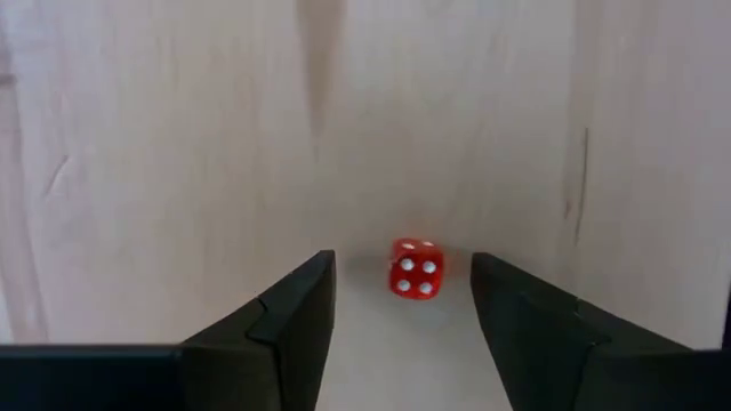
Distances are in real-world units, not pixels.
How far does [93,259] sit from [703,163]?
0.19m

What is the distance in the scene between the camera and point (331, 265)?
0.10 metres

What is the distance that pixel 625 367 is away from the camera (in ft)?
0.16

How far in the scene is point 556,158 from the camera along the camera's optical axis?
0.11 meters

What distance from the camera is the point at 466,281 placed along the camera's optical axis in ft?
0.37

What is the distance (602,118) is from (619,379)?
8.0 cm

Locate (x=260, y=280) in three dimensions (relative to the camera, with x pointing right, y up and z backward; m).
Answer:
(-0.033, -0.022, -0.115)

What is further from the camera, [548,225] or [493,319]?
[548,225]

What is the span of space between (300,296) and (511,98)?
0.257 feet

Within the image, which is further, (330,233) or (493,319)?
(330,233)

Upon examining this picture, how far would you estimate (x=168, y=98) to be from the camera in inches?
4.23

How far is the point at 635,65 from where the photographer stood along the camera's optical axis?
102 millimetres

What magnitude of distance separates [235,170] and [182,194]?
0.73 inches

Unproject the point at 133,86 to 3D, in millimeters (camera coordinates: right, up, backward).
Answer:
(-69, 36, -107)

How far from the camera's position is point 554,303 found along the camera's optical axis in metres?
0.07

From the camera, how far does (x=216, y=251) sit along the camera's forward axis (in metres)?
0.11
